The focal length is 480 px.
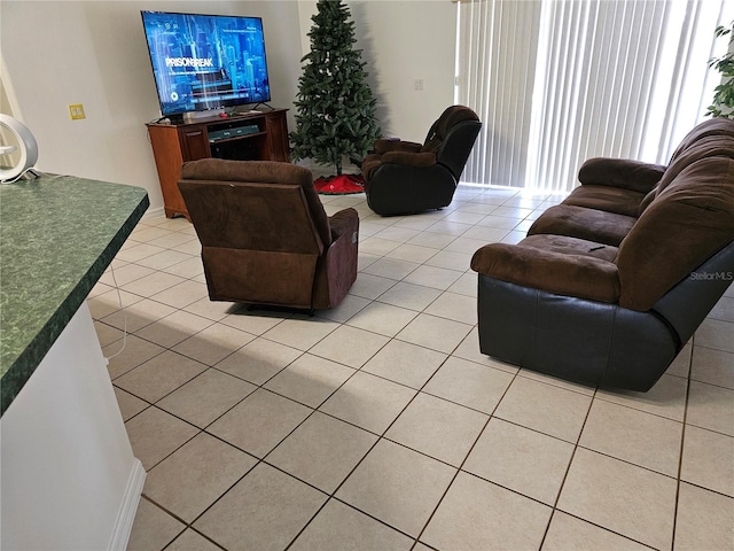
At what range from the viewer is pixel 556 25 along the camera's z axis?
446 centimetres

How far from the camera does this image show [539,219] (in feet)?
9.32

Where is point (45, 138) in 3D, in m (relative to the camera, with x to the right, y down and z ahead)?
(-2.66, -1.13, 3.95)

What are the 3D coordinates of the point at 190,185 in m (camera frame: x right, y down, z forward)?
(-0.90, -0.46, 2.44)

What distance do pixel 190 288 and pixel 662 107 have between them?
4.22 m

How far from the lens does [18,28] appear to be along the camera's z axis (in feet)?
12.0

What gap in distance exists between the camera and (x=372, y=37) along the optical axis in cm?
556

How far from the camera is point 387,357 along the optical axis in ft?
7.77

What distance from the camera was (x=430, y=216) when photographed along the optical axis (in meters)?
4.57

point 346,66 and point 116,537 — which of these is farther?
point 346,66

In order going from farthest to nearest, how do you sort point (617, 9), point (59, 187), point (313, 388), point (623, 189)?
point (617, 9), point (623, 189), point (313, 388), point (59, 187)

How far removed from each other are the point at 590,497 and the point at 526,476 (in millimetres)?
200

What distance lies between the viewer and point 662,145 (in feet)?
14.1

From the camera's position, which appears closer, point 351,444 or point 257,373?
point 351,444

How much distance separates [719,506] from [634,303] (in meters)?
0.69

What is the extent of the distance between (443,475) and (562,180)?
4.06 m

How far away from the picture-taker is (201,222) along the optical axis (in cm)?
259

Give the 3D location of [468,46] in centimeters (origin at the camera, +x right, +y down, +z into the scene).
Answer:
(106, -238, 498)

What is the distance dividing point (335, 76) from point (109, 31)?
2163 mm

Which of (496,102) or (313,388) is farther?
(496,102)

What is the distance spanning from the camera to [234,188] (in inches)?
93.9

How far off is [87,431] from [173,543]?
46cm

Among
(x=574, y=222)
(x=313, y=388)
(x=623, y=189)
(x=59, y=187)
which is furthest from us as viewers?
(x=623, y=189)
